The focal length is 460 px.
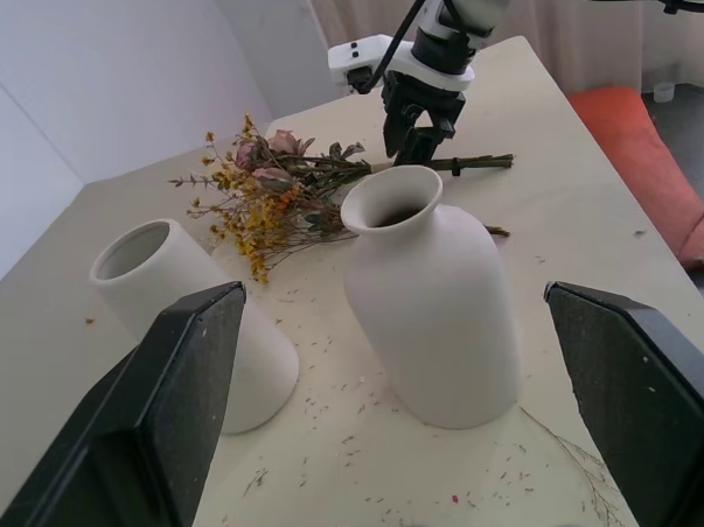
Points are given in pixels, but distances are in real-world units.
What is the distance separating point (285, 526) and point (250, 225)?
0.825 ft

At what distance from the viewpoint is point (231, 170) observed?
0.41m

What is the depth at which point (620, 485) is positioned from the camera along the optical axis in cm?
7.7

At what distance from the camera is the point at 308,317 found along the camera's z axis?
1.132 ft

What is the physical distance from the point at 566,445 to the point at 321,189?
278mm

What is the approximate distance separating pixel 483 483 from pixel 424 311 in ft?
0.29

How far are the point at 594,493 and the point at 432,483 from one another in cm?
7.0

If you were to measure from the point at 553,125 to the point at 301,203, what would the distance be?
0.799ft

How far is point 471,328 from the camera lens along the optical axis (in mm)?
199

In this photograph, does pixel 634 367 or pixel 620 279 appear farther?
pixel 620 279

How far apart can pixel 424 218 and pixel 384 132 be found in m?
0.25

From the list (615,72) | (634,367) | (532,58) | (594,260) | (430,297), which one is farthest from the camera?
(615,72)

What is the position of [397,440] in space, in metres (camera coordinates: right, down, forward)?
(0.024, 0.094, 0.244)

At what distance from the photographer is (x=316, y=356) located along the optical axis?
0.31 metres

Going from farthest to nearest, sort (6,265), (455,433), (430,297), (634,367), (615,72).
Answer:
(615,72)
(6,265)
(455,433)
(430,297)
(634,367)

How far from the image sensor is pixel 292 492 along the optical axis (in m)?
0.24

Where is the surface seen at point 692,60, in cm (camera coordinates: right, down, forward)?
(100.9, -60.5, 135.0)

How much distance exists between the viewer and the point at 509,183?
382mm

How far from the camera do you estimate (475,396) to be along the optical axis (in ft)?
0.72

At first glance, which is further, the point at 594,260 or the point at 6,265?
the point at 6,265

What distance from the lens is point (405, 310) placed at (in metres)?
0.20

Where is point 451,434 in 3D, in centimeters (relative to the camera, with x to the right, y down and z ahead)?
(5.1, 8.8, 23.5)
